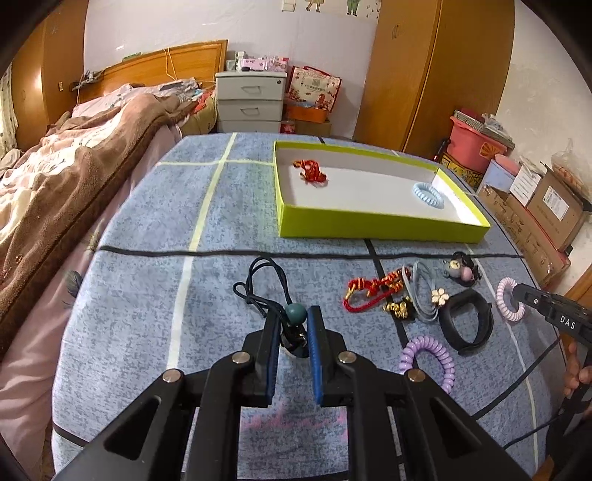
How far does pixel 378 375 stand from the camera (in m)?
0.064

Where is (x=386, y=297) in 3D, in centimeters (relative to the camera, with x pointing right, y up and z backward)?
(7.2, -3.3, -16.4)

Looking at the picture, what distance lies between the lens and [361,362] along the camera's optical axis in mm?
71

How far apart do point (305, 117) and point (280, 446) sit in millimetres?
1647

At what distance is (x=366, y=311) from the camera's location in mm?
157

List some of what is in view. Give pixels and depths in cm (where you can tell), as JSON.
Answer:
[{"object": "black cord necklace", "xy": [266, 281]}, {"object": "brown blanket", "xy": [67, 177]}, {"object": "lime-green box", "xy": [369, 225], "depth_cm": 19.4}, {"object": "teal bead", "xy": [296, 314], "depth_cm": 11.7}, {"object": "flower charm", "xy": [438, 295], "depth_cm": 15.8}, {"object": "red ornament", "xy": [310, 172], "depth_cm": 25.5}]

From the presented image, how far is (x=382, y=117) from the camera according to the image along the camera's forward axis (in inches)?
44.10

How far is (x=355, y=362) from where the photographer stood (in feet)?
0.234

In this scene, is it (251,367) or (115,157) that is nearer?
(251,367)

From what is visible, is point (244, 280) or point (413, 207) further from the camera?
point (413, 207)

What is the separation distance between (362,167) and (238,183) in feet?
0.589

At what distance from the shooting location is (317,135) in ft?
4.812

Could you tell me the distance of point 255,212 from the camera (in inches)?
8.53

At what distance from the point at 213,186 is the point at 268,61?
146.2 centimetres

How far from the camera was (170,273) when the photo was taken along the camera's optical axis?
0.510ft

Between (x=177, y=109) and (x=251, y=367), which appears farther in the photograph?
(x=177, y=109)

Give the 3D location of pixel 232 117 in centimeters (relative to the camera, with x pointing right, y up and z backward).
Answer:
(-34.8, 79.5, -111.6)

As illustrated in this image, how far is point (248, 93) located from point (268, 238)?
1217 millimetres
